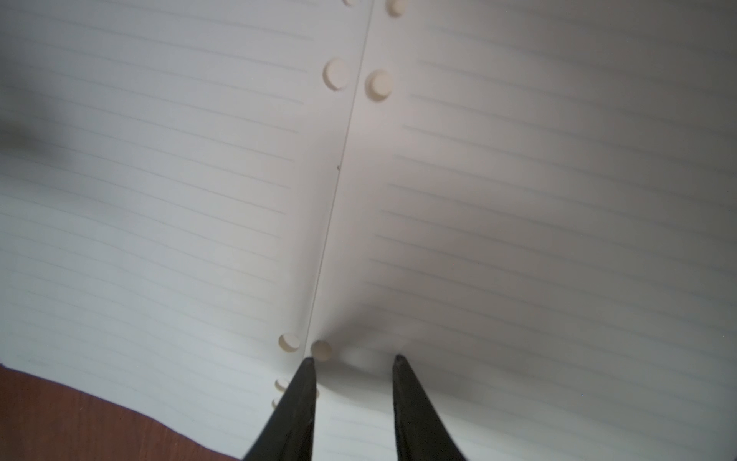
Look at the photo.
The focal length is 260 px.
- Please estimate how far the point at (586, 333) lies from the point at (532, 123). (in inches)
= 2.7
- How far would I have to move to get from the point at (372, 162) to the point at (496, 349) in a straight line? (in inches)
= 3.0
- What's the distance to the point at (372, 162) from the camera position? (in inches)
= 3.3
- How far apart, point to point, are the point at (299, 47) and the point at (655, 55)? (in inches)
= 3.9
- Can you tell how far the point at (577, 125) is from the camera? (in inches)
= 2.9
